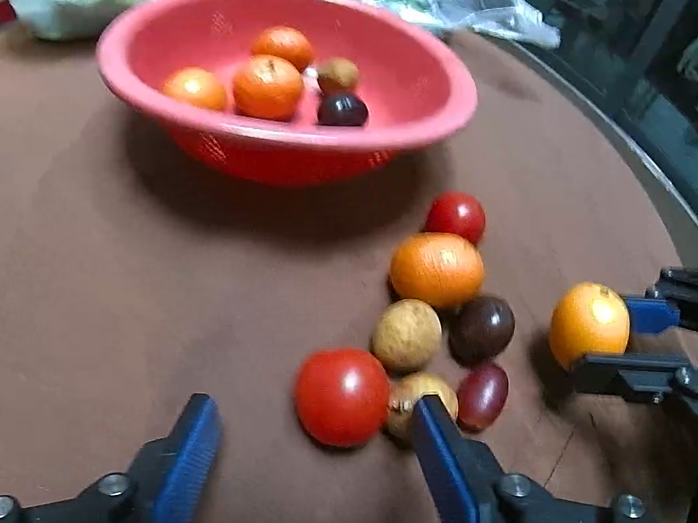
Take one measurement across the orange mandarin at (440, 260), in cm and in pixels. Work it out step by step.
Real size ~ 3.0 cm
Edges: (426, 304), (449, 232)
Size in pixels = sqrt((449 - 426)**2 + (304 - 232)**2) = 76 px
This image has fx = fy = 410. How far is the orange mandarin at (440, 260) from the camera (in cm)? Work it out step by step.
Depth = focal length * real size / size in pixels = 410 * 3.0 / 76 = 16.2 cm
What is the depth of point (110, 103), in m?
0.212
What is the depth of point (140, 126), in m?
0.205
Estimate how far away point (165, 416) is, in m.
0.132
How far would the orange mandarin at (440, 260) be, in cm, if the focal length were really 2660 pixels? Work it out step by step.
Depth = focal length * real size / size in pixels = 2660 * 3.0 / 76 = 105.0 cm
